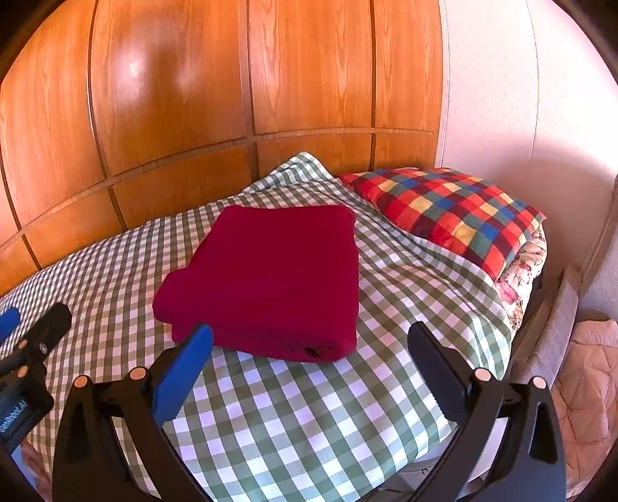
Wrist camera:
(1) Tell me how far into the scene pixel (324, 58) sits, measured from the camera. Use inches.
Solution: 19.3 inches
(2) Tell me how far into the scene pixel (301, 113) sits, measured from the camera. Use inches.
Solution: 22.3 inches
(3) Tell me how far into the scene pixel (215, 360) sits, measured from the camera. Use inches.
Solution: 9.0 inches
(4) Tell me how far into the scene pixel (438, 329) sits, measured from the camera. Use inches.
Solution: 9.9 inches
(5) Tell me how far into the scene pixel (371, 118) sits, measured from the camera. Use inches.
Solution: 25.9 inches
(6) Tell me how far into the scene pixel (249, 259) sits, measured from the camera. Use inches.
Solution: 10.2 inches
